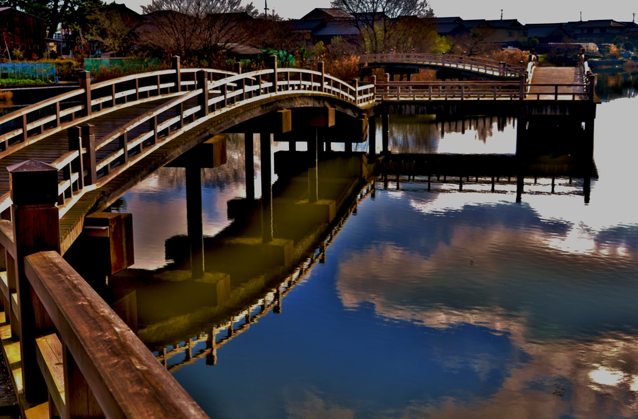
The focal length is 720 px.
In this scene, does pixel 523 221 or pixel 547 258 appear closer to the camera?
pixel 547 258

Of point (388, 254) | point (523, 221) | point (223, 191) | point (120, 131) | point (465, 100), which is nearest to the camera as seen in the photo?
point (120, 131)

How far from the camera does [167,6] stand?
5612 cm

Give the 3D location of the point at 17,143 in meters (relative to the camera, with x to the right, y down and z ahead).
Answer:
(-5.58, -1.22, 13.28)

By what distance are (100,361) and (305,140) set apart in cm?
2656

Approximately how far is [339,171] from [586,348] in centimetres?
1998

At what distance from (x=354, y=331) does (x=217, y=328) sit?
2.48 metres

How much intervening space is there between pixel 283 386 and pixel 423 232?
10.5 m

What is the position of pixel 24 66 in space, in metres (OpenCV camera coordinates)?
(-21.32, -10.36, 51.97)

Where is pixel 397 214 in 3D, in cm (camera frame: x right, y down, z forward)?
(249, 15, 2283)

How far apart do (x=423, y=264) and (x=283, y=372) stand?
675cm

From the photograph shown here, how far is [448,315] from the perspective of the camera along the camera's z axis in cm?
1336

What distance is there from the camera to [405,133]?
45.3 meters

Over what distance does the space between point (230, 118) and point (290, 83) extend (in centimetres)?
521

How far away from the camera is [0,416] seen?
5641 mm

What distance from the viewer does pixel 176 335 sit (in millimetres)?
12500

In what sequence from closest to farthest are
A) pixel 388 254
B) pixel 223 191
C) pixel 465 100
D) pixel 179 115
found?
pixel 179 115
pixel 388 254
pixel 223 191
pixel 465 100

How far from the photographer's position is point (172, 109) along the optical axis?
18531 millimetres

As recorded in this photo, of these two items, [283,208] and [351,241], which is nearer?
[351,241]

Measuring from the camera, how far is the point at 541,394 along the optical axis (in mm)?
10266

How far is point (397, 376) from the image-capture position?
10797 mm

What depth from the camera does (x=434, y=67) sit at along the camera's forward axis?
57.5 m

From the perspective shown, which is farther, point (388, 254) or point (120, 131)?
point (388, 254)
